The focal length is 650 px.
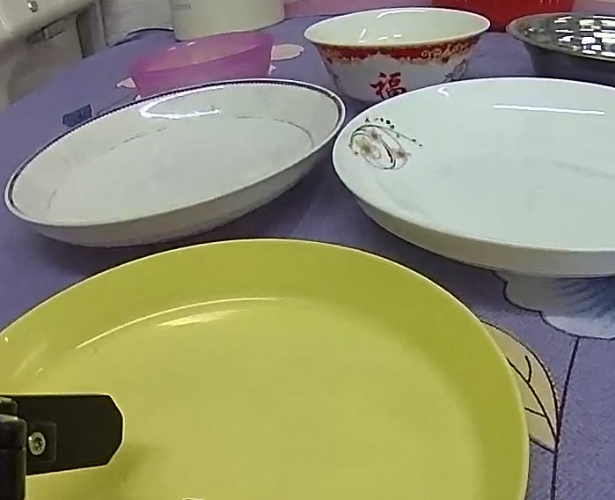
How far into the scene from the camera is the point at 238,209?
0.265m

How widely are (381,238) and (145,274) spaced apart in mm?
94

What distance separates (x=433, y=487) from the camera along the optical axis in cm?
15.4

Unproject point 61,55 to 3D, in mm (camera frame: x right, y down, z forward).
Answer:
(-344, -272, 831)

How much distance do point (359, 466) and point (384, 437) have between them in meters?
0.011

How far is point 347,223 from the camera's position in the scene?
0.917ft

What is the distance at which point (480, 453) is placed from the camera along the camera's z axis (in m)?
0.154

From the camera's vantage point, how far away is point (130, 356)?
22.1 cm

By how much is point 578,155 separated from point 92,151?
26.6 cm

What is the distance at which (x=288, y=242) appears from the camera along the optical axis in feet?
0.758

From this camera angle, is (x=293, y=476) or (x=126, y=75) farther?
(x=126, y=75)

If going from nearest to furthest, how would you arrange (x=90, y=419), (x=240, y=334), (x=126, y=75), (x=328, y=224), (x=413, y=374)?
(x=90, y=419) → (x=413, y=374) → (x=240, y=334) → (x=328, y=224) → (x=126, y=75)

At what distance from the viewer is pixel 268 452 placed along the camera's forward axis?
0.175m

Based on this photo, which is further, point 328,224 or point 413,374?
point 328,224

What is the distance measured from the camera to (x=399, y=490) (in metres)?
0.156

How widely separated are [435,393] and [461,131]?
17.7cm

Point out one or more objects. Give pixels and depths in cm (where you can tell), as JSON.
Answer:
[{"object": "blue-rimmed white plate", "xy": [174, 163], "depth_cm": 35.3}, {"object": "red-patterned bowl", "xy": [393, 48], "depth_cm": 34.5}, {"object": "flower-patterned white plate", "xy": [543, 172], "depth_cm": 29.4}, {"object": "purple bowl", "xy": [201, 62]}, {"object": "yellow plate", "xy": [289, 444], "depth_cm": 17.6}]

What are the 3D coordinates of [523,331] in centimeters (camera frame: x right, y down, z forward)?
(6.9, 2.6, 20.2)
